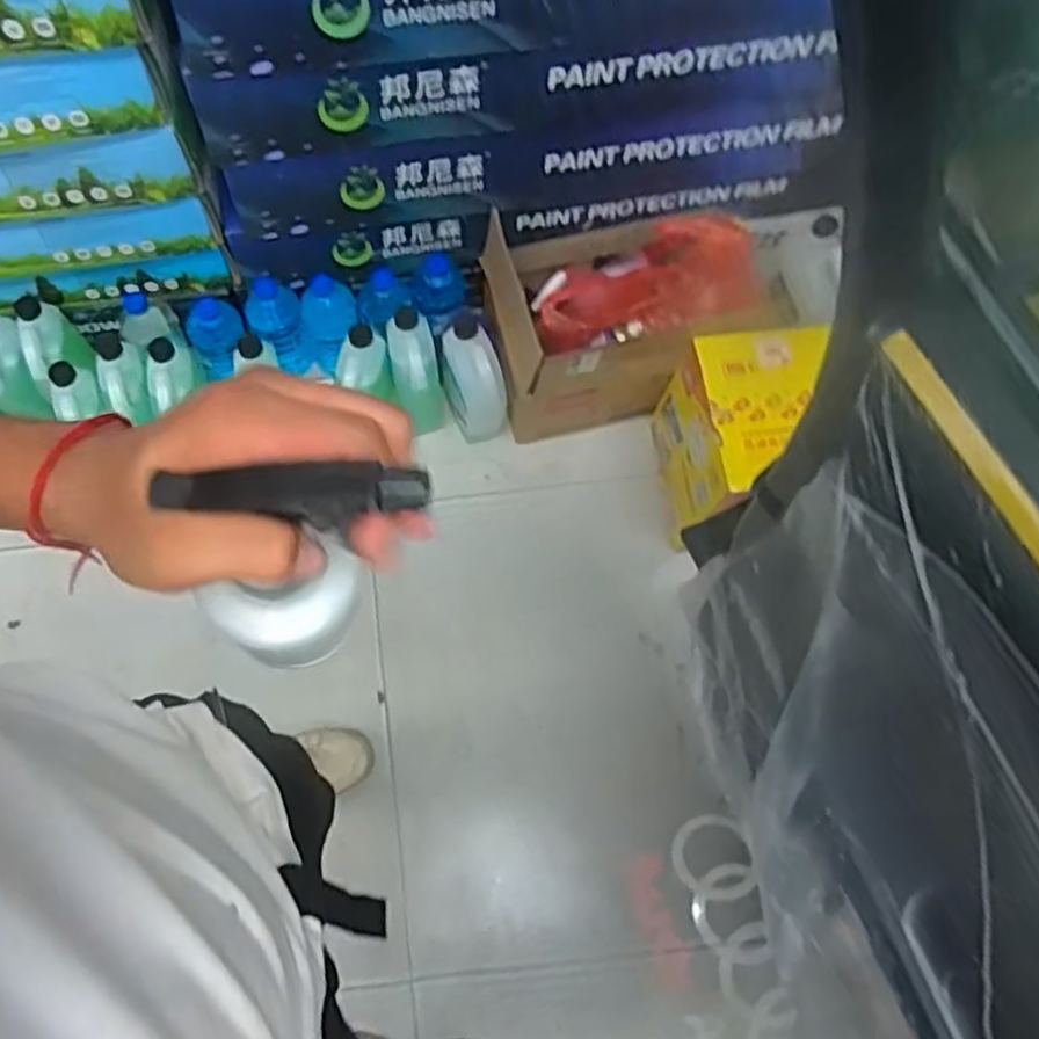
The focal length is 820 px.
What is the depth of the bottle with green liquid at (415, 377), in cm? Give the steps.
Edges: (403, 305), (427, 433)
Actual span: about 22.3 cm
Apparent span = sqrt((427 - 403)^2 + (433 - 305)^2) = 130 px
Distance from the camera = focal length * actual span / apparent span = 820 * 22.3 / 130 = 140.7 cm
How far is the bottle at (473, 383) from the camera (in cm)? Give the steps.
Edges: (456, 313), (490, 439)
Actual span: about 23.0 cm
Apparent span = sqrt((490 - 456)^2 + (439 - 313)^2) = 131 px
Distance from the camera = focal length * actual span / apparent span = 820 * 23.0 / 131 = 144.0 cm
